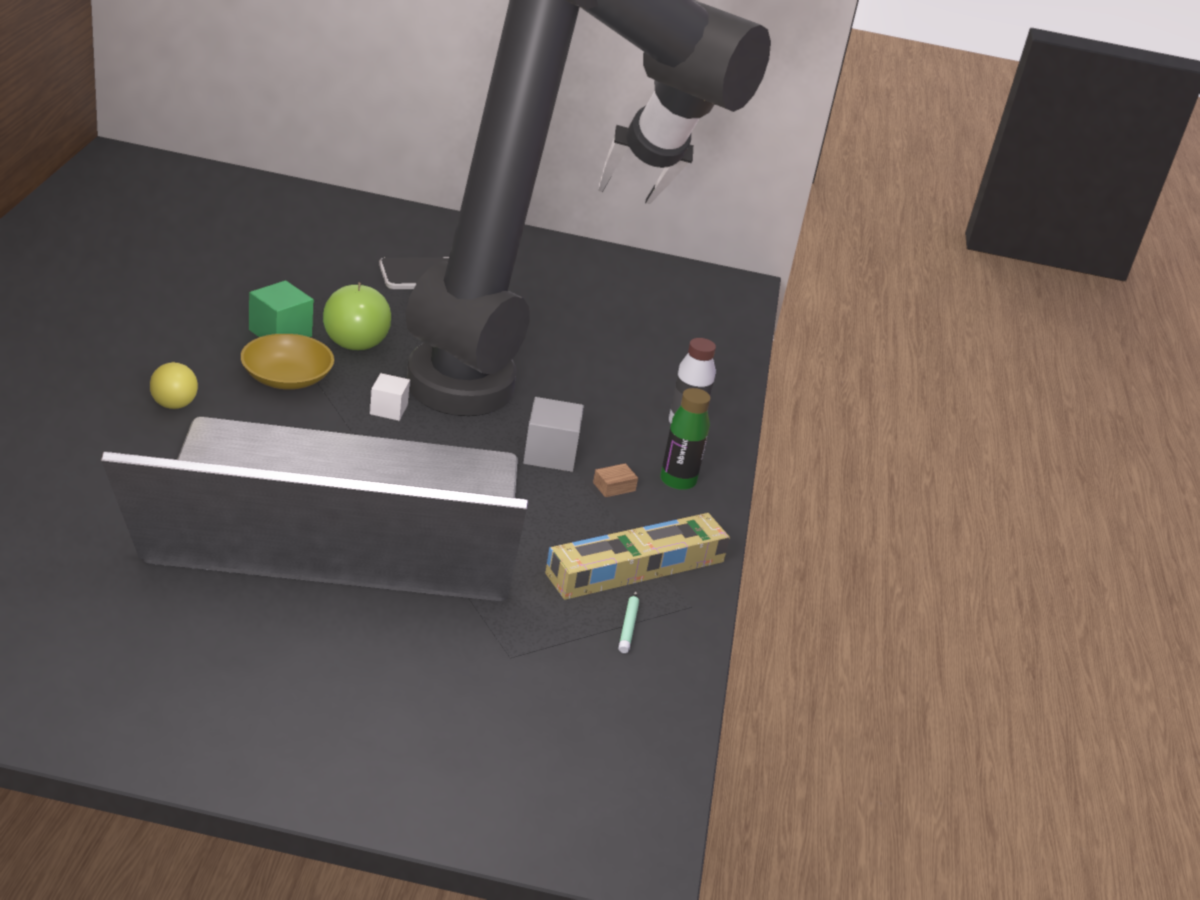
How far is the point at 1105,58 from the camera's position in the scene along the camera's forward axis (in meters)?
4.00

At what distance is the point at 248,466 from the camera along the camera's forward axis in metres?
1.57

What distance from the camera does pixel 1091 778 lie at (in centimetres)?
263.6

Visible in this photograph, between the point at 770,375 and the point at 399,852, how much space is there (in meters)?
2.53

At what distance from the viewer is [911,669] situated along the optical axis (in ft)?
9.20

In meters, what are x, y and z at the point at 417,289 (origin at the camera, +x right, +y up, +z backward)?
(-0.207, 0.182, -1.694)

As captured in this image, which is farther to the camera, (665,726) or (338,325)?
(338,325)

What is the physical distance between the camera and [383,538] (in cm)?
134.9

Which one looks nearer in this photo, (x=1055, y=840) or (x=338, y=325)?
(x=338, y=325)

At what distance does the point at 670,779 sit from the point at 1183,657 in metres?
1.98

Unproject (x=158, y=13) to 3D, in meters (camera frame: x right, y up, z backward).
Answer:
(-0.609, 0.602, -2.063)

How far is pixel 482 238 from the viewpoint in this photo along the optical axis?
5.382ft

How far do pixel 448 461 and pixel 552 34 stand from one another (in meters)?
0.46

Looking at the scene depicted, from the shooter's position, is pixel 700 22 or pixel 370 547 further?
pixel 700 22

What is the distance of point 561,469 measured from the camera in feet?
5.46

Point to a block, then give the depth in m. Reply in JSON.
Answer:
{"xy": [615, 480], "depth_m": 1.635}

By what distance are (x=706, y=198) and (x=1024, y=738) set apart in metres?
1.23

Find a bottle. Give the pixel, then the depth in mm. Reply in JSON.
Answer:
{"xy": [686, 441], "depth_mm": 1633}

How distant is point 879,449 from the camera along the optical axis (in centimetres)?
341.3
